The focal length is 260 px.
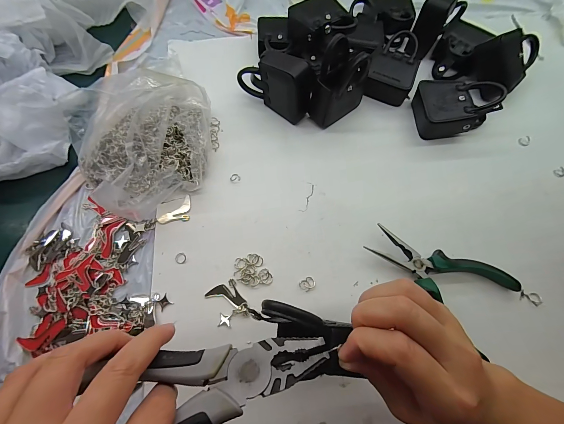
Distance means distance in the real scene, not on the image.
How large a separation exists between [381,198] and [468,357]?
215 millimetres

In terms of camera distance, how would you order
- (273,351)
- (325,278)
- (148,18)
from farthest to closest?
(148,18) > (325,278) > (273,351)

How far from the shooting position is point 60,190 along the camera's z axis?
0.328m

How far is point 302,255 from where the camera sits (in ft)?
0.994

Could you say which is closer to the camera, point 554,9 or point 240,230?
point 240,230

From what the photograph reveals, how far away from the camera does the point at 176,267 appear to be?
29.6 centimetres

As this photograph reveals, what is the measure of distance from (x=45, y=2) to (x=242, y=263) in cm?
45.6

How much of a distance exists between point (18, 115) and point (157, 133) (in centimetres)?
16.0

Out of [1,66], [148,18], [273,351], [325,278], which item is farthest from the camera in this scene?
[148,18]

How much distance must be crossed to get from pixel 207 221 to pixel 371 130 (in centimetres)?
25.8

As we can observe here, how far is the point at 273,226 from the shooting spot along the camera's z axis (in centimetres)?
31.6

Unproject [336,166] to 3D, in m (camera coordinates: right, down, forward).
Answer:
(0.073, -0.061, 0.349)

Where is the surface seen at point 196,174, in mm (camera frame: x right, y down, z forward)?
(-107, -46, 326)

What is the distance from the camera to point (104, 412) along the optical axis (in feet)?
0.368

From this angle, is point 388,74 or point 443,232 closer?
point 443,232

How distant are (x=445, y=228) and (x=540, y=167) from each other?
6.90 inches

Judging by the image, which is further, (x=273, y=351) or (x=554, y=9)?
(x=554, y=9)

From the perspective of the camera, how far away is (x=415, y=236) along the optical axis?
12.25 inches

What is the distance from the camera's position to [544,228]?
32.3 cm

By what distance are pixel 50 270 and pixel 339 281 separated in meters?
0.320

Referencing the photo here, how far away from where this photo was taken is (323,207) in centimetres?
32.5

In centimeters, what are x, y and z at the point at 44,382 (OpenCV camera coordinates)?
(-10.7, 7.7, 11.8)

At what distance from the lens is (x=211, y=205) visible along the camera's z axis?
326 mm
